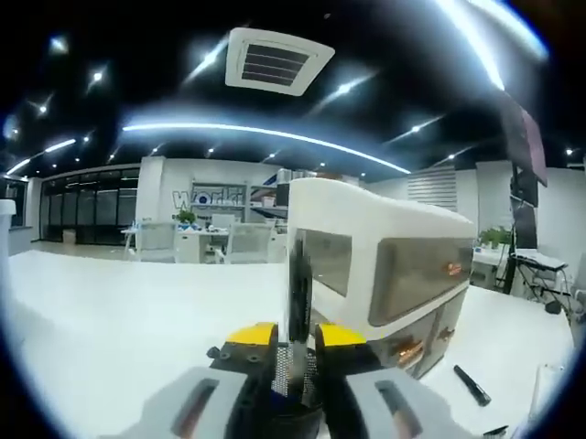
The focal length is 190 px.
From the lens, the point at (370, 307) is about 0.1 m away.
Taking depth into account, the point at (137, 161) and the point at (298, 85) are 4.7 m apart.
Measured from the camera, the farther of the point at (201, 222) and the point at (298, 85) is the point at (201, 222).
